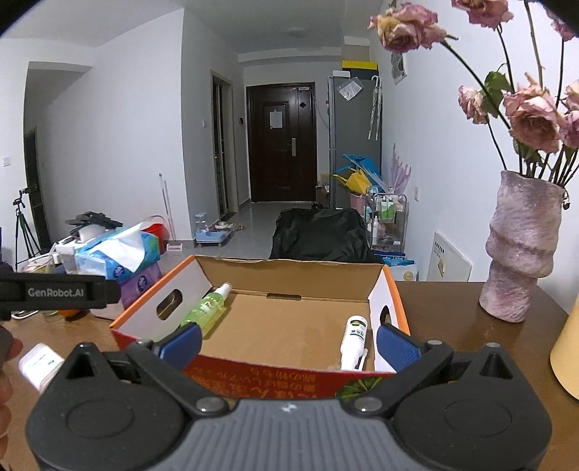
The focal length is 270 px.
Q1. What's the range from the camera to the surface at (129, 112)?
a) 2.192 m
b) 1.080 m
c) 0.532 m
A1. a

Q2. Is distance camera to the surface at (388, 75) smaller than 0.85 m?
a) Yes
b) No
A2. b

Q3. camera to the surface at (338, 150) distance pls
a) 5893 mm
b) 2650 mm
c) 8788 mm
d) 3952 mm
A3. b

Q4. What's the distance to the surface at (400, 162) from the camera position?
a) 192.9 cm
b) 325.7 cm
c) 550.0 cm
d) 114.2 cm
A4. a

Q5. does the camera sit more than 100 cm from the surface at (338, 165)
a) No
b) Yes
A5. b

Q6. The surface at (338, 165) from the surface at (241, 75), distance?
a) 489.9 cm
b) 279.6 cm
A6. b

